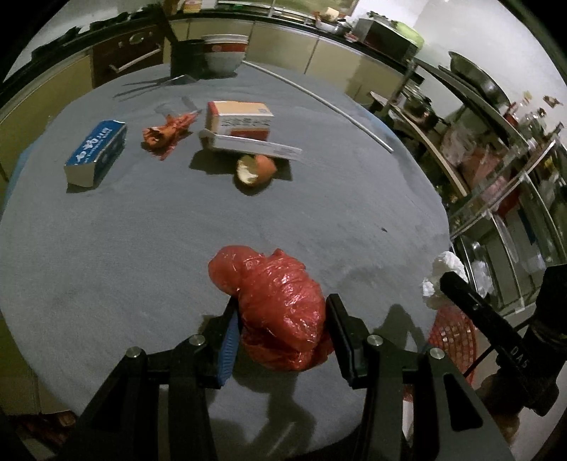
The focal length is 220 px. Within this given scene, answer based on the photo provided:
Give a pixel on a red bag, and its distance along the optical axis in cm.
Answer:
(277, 298), 9.5 cm

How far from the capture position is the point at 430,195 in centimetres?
34.0

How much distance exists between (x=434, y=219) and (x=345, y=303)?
257 mm

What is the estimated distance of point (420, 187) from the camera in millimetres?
349

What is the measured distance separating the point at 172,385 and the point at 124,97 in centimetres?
50.6

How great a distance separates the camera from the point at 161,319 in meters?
0.146

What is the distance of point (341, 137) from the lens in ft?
1.186

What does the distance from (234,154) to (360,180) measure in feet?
0.607

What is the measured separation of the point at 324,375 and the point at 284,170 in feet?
0.768

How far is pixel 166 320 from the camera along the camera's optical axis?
14.7 centimetres

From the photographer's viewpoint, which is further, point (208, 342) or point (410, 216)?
point (410, 216)

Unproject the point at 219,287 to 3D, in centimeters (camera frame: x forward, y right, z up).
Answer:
(10.6, -3.2, -2.2)

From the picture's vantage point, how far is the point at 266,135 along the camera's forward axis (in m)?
0.270

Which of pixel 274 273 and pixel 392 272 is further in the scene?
pixel 392 272

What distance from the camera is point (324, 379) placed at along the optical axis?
0.516 feet

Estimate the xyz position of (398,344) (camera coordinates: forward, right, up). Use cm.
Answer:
(18.9, 12.2, -10.7)

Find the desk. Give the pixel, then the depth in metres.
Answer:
[124,231], 0.169 metres

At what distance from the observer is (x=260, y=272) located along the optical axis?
0.099 meters

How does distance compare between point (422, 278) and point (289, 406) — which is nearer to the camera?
point (289, 406)
